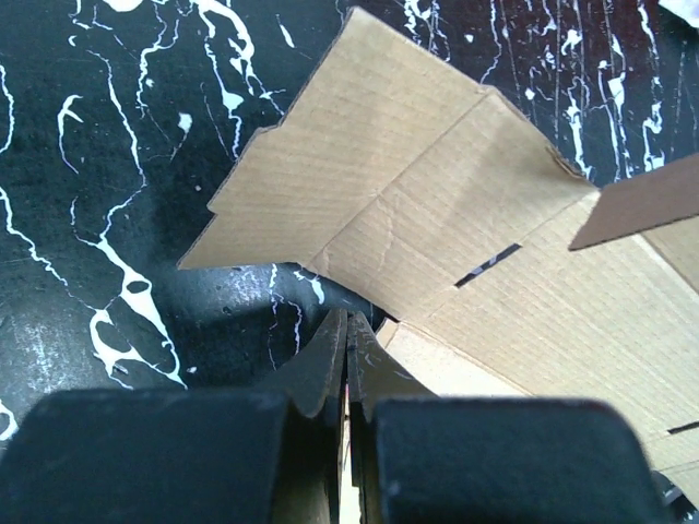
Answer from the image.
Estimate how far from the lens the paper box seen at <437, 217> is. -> 5.7 inches
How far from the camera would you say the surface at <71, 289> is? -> 5.8 inches
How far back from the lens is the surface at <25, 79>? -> 5.6 inches
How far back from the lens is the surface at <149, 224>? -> 6.2 inches
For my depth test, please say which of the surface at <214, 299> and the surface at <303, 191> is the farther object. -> The surface at <214, 299>
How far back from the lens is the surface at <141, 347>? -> 6.2 inches
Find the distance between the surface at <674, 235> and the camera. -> 5.5 inches
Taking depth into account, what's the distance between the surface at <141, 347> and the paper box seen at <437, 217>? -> 4.6 inches
